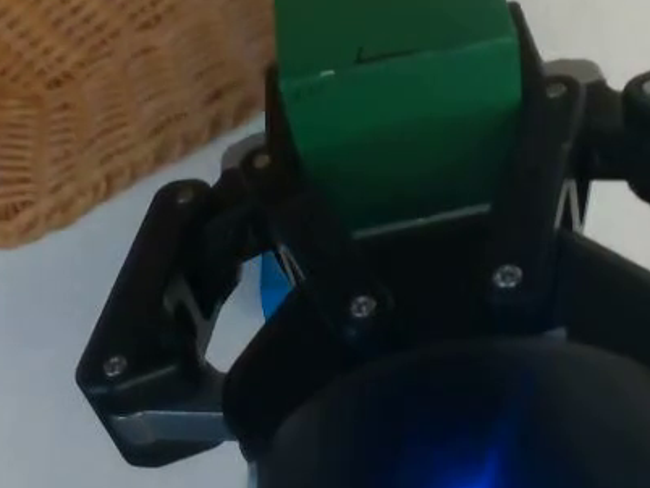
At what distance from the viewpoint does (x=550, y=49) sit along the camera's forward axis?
0.397 metres

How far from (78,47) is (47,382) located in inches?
8.67

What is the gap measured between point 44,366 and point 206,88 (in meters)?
0.239

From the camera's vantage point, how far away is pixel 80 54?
0.376m

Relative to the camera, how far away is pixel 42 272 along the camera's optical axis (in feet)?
1.549

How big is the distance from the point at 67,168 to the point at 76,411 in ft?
0.718

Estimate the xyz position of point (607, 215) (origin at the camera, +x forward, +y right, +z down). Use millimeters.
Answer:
(456, 127, -13)

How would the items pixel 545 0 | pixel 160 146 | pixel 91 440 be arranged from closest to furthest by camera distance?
pixel 160 146 < pixel 545 0 < pixel 91 440

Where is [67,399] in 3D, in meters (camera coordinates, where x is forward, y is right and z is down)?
(0.536, -0.141, 0.085)

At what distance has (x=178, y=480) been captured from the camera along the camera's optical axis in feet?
1.919

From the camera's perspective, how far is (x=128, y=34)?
370 mm

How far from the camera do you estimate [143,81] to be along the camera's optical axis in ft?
1.182

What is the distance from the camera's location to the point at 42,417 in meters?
0.545

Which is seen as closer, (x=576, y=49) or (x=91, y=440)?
(x=576, y=49)

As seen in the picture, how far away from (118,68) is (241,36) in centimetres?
5.9

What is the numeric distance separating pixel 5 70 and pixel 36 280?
128 millimetres

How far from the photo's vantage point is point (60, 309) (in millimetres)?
489

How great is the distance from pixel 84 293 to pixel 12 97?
0.409 feet

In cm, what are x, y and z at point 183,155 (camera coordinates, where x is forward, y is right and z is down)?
(34.5, -5.0, -3.1)

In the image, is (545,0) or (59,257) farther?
(59,257)

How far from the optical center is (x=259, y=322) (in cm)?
49.9

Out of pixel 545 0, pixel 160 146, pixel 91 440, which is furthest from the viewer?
pixel 91 440
